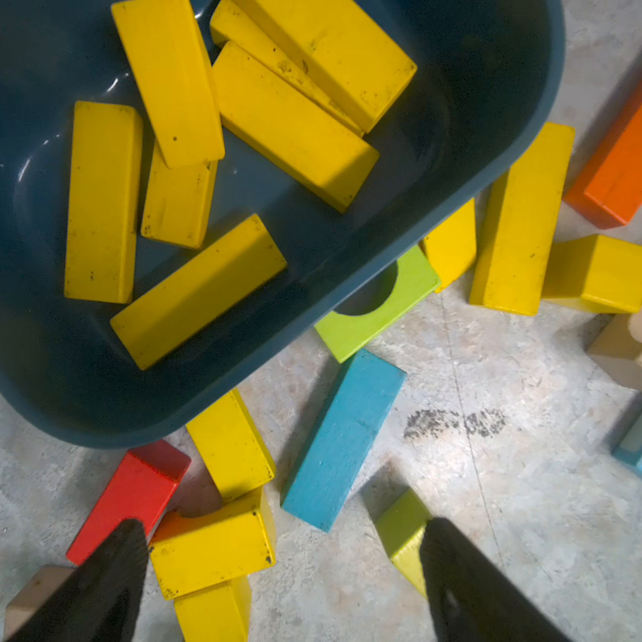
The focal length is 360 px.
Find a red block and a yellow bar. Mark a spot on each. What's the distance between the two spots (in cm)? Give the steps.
Red block: pixel (152, 469), depth ≈ 17.3 cm
Yellow bar: pixel (109, 125), depth ≈ 17.4 cm
Difference across the image ≈ 15.6 cm
Depth difference = 17.4 - 17.3 = 0.1 cm
Straight-line distance = √(difference across the image² + depth difference²) = √(15.6² + 0.1²) = 15.6 cm
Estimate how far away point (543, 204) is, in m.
0.180
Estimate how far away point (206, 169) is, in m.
0.175
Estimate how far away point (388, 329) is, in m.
0.198
